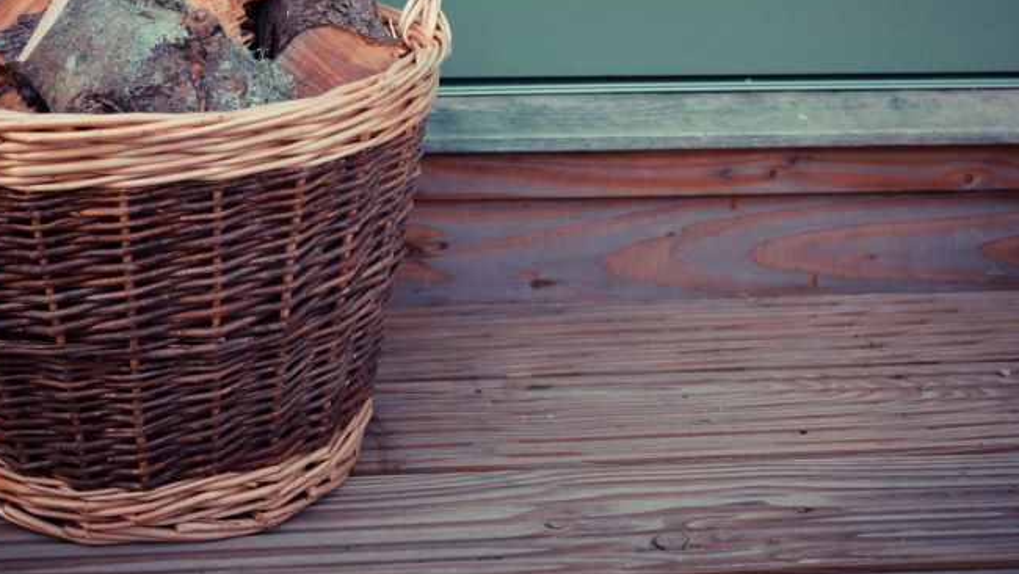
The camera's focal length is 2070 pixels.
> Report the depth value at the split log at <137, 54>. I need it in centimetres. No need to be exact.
172 cm.
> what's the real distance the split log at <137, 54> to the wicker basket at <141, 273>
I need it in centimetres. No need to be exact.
18 cm.
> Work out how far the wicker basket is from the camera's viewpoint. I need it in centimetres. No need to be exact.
171 cm.
